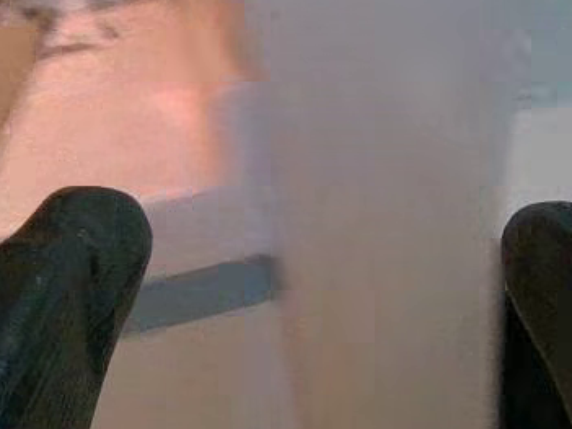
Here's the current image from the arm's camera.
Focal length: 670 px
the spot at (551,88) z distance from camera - 429 mm
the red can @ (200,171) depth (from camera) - not in the image
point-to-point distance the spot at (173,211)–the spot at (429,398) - 151 mm
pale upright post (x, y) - (360,95)
